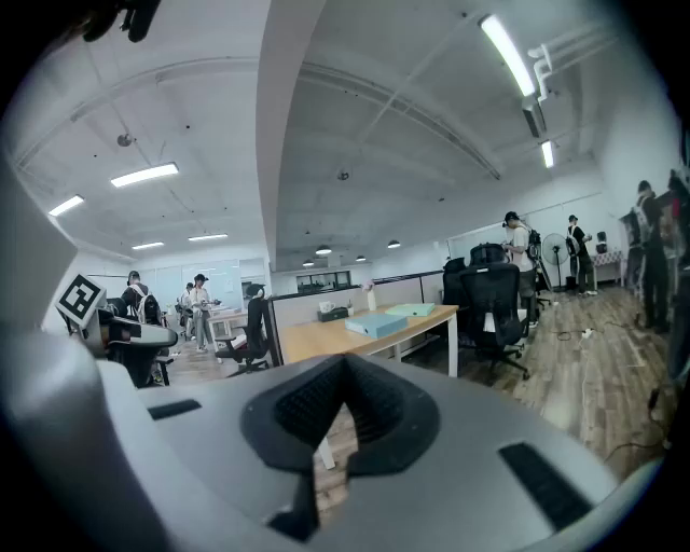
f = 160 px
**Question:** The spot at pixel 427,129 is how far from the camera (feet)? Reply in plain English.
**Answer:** Its depth is about 7.2 feet.

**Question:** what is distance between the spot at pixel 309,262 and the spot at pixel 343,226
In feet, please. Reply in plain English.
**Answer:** I'd say 6.6 feet.

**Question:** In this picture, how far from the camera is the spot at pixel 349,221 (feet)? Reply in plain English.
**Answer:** Roughly 18.6 feet.

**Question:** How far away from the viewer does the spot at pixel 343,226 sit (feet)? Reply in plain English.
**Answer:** Depth: 19.4 feet.

